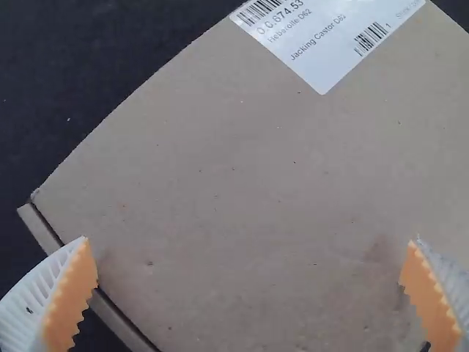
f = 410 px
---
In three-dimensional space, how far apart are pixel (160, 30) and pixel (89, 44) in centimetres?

4.8 cm

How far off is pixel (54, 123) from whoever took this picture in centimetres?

21.3 cm

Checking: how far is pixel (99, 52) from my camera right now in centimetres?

22.3 cm

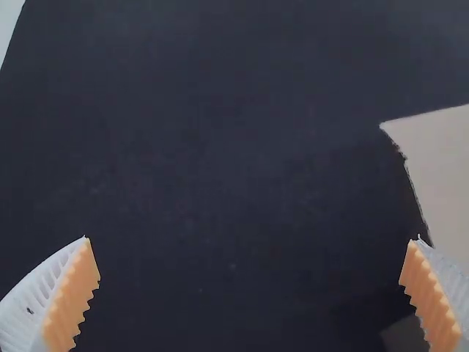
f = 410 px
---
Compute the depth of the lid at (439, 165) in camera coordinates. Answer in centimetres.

25.8 cm

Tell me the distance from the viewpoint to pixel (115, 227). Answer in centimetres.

36.4 cm

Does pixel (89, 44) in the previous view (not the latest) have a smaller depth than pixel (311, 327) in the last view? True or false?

true

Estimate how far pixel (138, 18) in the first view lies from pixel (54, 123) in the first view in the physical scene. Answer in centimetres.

8.5 cm

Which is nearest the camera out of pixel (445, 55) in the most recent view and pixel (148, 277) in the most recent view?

pixel (148, 277) in the most recent view

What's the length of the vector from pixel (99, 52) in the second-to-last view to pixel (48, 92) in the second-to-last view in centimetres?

4.1 cm

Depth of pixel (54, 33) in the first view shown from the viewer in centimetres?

22.5 cm

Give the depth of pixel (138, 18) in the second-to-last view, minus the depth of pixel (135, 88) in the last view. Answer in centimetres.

-22.8 cm

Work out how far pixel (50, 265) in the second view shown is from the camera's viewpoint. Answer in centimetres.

11.1 cm

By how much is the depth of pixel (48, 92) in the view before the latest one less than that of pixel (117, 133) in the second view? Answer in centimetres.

20.5 cm

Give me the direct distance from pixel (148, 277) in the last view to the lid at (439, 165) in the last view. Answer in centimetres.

25.8 cm

